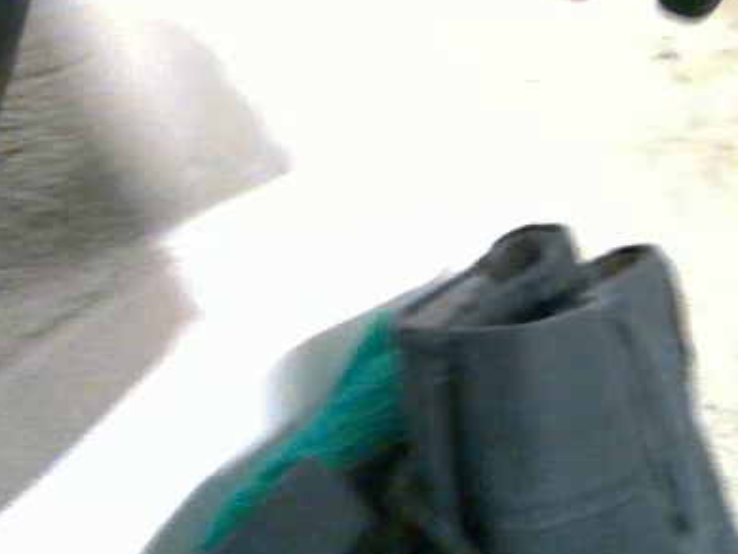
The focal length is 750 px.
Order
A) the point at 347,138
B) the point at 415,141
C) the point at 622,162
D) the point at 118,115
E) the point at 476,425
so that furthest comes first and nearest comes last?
the point at 622,162
the point at 415,141
the point at 347,138
the point at 118,115
the point at 476,425

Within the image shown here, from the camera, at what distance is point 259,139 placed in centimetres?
24.6

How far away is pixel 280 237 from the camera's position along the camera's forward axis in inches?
9.65

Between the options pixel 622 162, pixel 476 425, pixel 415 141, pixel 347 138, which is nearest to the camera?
pixel 476 425

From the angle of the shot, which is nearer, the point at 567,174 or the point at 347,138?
the point at 347,138

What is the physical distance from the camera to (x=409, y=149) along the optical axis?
0.35 m

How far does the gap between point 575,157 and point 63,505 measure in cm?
45.5

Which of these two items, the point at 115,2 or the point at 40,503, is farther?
the point at 115,2

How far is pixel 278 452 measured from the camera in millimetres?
222

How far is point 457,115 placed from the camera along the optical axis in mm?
421

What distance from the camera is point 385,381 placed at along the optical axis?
0.22 metres

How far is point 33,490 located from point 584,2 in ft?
1.53

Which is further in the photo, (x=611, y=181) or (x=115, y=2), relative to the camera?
(x=611, y=181)

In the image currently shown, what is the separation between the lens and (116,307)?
18.1cm

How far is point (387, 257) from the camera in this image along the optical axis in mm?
307

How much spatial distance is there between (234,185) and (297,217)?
0.03 metres

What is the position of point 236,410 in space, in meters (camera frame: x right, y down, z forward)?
(-0.037, 0.037, 0.210)

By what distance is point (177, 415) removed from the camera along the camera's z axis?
7.52 inches

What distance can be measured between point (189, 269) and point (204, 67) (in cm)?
6.7

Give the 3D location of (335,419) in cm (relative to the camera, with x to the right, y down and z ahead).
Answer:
(-0.9, 3.9, 21.0)

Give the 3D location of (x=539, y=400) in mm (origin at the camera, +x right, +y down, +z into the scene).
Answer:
(31, 23, 141)

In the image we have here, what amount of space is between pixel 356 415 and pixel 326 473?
0.151 ft
